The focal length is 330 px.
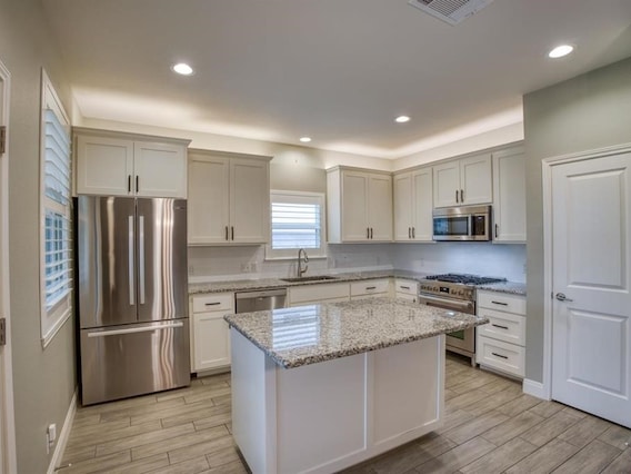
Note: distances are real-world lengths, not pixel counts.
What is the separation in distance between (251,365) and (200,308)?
173cm

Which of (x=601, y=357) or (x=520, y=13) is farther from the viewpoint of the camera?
(x=601, y=357)

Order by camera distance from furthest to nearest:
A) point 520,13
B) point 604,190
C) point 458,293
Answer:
point 458,293, point 604,190, point 520,13

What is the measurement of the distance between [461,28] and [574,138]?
4.94 ft

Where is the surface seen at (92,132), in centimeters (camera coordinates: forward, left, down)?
(296, 204, -95)

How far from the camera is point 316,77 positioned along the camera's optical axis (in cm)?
282

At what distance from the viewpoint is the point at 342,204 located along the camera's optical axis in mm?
4786

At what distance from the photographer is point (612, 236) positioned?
8.86 feet

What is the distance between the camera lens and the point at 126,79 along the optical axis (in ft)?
9.02

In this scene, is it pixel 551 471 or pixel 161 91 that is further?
pixel 161 91

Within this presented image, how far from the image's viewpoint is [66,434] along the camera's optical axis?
236 centimetres

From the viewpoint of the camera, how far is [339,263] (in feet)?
16.9

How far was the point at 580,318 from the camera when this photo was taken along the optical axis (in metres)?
2.90

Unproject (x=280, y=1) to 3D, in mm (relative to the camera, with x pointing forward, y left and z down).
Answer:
(1896, 203, -1336)

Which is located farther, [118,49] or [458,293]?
[458,293]

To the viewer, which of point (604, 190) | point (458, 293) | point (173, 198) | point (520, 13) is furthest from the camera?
point (458, 293)

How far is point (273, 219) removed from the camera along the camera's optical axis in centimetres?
459

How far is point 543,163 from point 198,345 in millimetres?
3751

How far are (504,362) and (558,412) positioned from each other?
2.18 ft

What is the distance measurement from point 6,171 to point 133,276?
74.6 inches

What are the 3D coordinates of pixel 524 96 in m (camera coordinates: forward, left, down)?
(3.24, -1.96, -1.32)

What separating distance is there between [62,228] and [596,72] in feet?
14.3

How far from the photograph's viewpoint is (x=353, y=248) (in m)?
5.28
